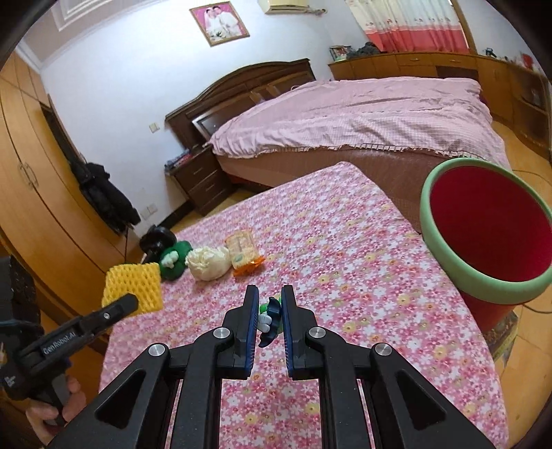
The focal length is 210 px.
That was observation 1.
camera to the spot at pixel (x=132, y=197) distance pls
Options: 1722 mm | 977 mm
1722 mm

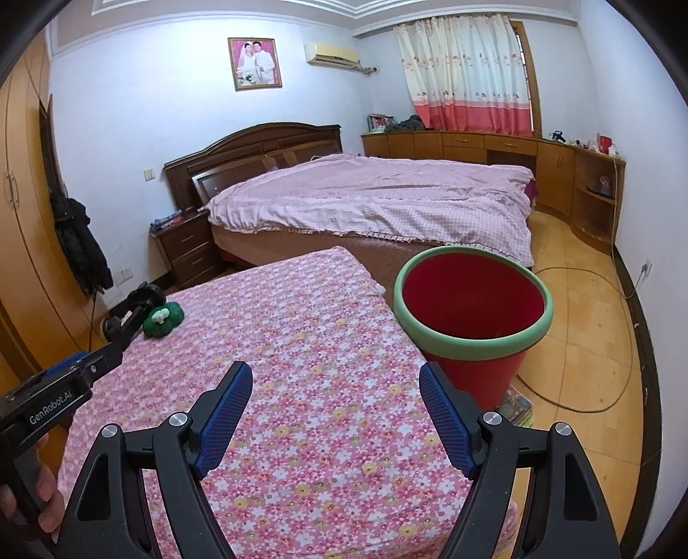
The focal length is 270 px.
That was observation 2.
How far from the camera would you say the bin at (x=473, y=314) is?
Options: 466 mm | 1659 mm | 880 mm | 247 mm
466 mm

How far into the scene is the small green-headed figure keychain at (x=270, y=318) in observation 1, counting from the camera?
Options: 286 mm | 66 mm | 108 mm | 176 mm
108 mm

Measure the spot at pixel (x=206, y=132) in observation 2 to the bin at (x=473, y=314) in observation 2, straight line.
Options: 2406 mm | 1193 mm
2406 mm

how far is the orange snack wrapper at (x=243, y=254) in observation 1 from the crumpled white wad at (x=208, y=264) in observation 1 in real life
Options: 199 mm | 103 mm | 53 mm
53 mm

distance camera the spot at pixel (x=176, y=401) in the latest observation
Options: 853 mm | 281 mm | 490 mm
281 mm

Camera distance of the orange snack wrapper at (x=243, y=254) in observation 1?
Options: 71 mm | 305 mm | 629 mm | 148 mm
305 mm

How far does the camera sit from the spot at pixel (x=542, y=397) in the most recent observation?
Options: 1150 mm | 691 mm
691 mm

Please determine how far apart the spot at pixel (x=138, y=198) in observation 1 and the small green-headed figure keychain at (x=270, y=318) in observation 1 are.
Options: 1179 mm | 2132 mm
2132 mm

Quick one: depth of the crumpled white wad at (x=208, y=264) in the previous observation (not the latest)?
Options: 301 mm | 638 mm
301 mm

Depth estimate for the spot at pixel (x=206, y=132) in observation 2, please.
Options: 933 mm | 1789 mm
1789 mm

